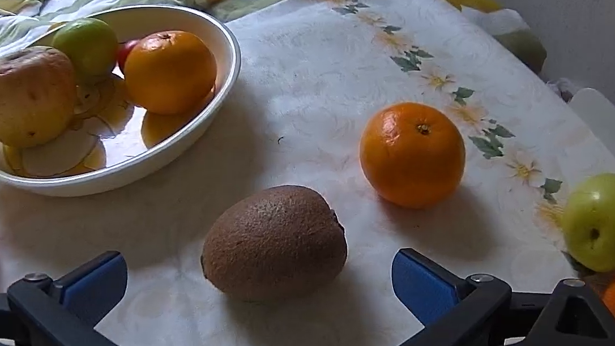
1. For a two-finger grasp, how wide is the kiwi at pixel (x=277, y=244)?
2.4 in
2. camera to the kiwi at pixel (x=277, y=244) distance pls
6.6 in
